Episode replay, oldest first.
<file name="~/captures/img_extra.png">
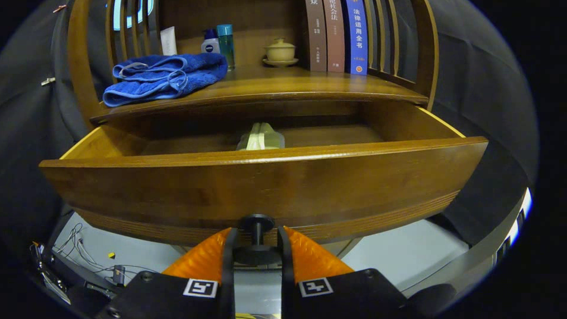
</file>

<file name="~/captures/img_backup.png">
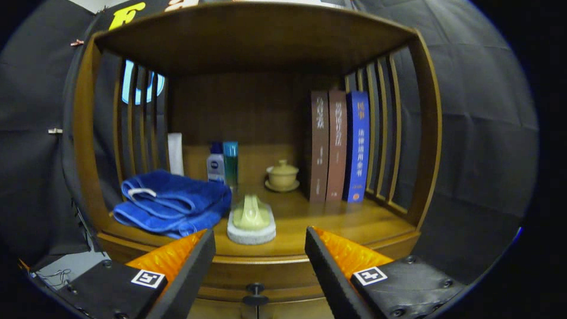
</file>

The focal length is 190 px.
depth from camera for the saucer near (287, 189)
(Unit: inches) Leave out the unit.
19.1

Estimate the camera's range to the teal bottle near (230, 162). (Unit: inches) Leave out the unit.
18.6

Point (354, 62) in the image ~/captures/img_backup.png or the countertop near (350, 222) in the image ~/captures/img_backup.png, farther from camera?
point (354, 62) in the image ~/captures/img_backup.png

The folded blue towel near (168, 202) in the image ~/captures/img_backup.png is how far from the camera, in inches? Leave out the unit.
10.7

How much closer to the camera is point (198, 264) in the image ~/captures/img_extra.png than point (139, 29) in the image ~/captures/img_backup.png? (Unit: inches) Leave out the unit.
3.2

